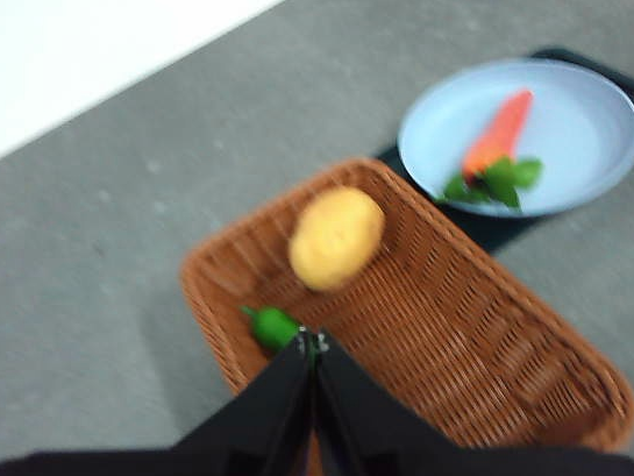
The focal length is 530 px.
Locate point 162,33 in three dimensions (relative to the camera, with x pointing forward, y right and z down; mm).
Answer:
(725, -211, -280)

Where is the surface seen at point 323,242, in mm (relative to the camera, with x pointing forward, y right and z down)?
(400, 5, 4)

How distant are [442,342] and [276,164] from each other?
27.5 cm

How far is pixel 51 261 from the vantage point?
1.844 ft

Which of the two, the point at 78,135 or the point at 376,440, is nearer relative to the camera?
the point at 376,440

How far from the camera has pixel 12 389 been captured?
18.53 inches

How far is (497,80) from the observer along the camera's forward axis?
0.554 meters

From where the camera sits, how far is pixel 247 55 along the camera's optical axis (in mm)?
721

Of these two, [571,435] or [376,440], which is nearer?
[376,440]

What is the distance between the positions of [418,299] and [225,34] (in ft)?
1.759

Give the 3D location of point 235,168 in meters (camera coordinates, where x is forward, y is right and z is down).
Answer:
(0.583, -0.090, -0.077)

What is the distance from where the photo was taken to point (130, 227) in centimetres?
56.5

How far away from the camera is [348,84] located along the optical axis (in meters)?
0.627

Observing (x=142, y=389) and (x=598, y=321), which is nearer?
(x=598, y=321)

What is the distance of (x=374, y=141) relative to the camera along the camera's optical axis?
21.99 inches

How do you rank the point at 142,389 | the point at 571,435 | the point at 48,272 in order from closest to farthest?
1. the point at 571,435
2. the point at 142,389
3. the point at 48,272

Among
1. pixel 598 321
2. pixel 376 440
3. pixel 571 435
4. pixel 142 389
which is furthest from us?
pixel 142 389

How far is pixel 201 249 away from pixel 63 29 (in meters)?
0.412

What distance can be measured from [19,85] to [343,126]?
1.376 feet

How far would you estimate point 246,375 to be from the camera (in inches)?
13.99

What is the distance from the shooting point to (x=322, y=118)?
60.0 cm

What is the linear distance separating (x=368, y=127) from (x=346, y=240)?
21.3 centimetres

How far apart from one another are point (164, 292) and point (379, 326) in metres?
0.212
